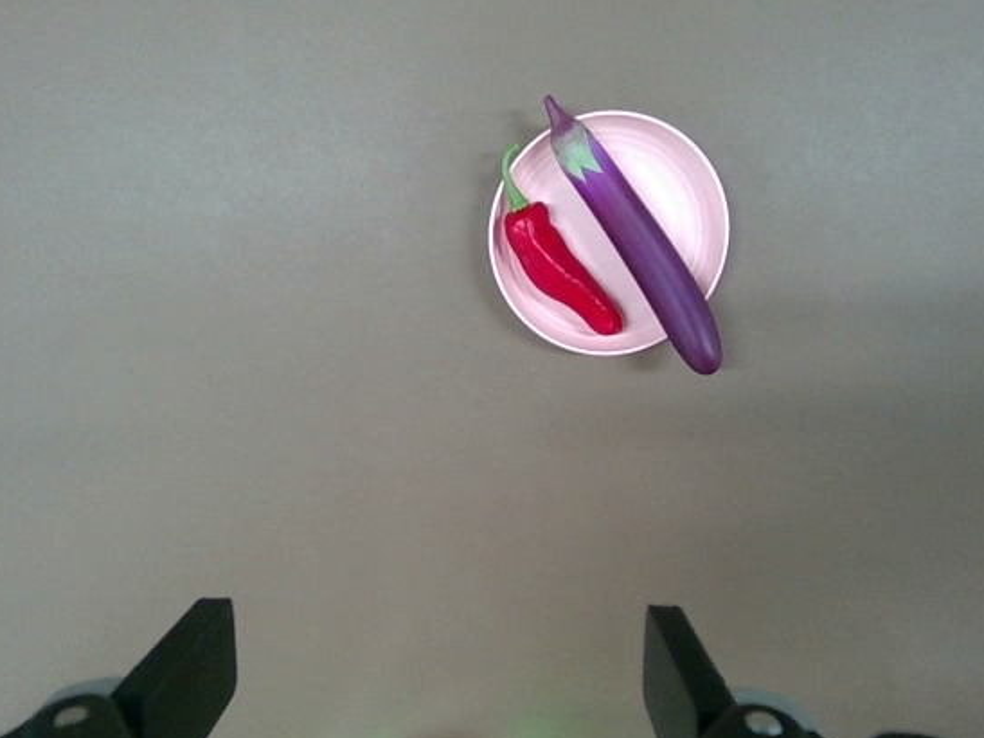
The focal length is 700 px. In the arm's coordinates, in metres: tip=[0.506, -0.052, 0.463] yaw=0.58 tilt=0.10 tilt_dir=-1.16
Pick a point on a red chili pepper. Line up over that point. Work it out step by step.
Red chili pepper: at (536, 240)
Where the gripper would land: (481, 355)
Error right in the picture ≈ 0.049 m
Error up in the picture ≈ 0.100 m
Picture right, in the arm's axes = (cos(yaw), sin(yaw)) = (cos(0.58), sin(0.58)) = (0.836, 0.548)
Picture up, in the arm's axes = (-sin(yaw), cos(yaw)) = (-0.548, 0.836)
Move = error right * picture right + error up * picture up = 0.049 * (0.836, 0.548) + 0.100 * (-0.548, 0.836) = (-0.014, 0.110) m
New position = tip + move = (0.506, -0.052) + (-0.014, 0.110) = (0.492, 0.058) m
Distance to move = sqrt((-0.014)^2 + 0.110^2) = 0.111 m
Lined up already (within 0.02 m)? 0.111 >= 0.02, so no
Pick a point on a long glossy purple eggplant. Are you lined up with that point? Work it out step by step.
Long glossy purple eggplant: at (668, 285)
Where the gripper would land: (481, 355)
Error right in the picture ≈ 0.148 m
Error up in the picture ≈ 0.063 m
Picture right, in the arm's axes = (cos(yaw), sin(yaw)) = (cos(0.58), sin(0.58)) = (0.836, 0.548)
Picture up, in the arm's axes = (-sin(yaw), cos(yaw)) = (-0.548, 0.836)
Move = error right * picture right + error up * picture up = 0.148 * (0.836, 0.548) + 0.063 * (-0.548, 0.836) = (0.089, 0.134) m
New position = tip + move = (0.506, -0.052) + (0.089, 0.134) = (0.595, 0.082) m
Distance to move = sqrt(0.089^2 + 0.134^2) = 0.161 m
Lined up (within 0.02 m)? 0.161 >= 0.02, so no
